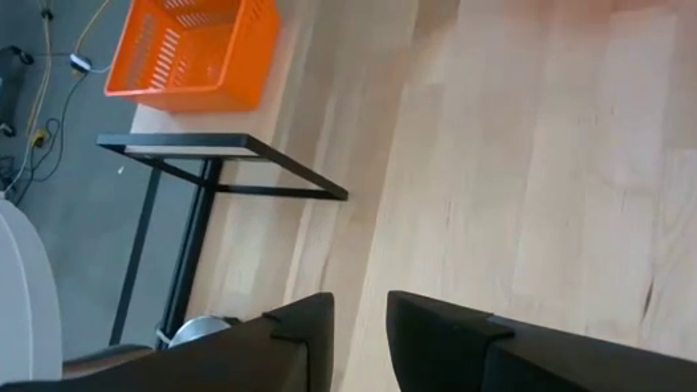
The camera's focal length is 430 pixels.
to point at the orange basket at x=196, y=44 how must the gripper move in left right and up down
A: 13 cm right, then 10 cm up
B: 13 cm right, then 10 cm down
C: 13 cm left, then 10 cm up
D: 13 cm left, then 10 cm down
C: 13 cm left, then 10 cm up

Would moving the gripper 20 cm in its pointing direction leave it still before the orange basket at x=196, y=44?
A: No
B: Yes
B: Yes

